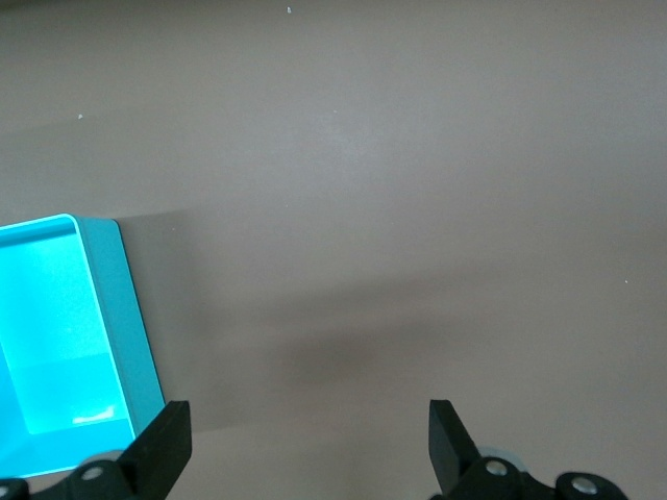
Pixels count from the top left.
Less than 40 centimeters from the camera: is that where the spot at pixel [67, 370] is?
No.

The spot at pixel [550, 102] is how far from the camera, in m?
~0.537 meters.

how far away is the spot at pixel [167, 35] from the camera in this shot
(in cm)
~53.8 centimeters.

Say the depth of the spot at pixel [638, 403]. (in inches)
~23.4 inches.

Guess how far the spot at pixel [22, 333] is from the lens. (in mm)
~603 millimeters.

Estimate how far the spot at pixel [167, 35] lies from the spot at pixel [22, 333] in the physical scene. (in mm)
~485 millimeters.

